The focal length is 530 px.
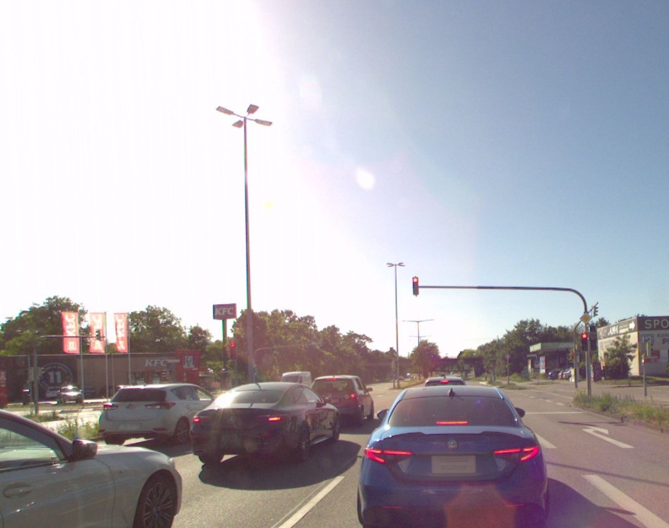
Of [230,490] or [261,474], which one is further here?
[261,474]

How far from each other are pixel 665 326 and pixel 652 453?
48.9 metres

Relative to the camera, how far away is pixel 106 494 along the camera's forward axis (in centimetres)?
442

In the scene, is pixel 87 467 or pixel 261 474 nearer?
pixel 87 467

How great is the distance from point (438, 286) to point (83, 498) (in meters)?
21.6

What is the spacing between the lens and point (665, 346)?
48.5 m

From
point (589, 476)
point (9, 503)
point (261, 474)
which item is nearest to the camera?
point (9, 503)

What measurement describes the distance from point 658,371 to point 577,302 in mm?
34242

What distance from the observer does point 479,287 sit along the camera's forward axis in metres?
24.3

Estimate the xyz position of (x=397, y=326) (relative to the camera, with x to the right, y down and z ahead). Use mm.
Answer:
(7476, 7010, 61349)

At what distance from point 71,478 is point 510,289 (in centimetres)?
2221

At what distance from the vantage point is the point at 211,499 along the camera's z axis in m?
6.91

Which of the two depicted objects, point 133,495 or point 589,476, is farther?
point 589,476

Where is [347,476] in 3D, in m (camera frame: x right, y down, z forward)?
(0.19, 3.17, 7.89)

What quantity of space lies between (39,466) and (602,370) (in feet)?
180

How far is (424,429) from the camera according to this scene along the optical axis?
462 centimetres

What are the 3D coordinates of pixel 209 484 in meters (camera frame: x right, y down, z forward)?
(-1.79, 3.18, 7.89)

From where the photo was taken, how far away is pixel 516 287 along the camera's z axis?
2383 centimetres

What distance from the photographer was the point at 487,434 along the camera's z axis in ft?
14.2

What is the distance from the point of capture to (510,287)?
2393cm

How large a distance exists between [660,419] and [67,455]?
13.6 m

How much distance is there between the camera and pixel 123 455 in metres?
4.84

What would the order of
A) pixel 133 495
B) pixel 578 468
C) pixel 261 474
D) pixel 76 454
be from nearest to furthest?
pixel 76 454 → pixel 133 495 → pixel 578 468 → pixel 261 474
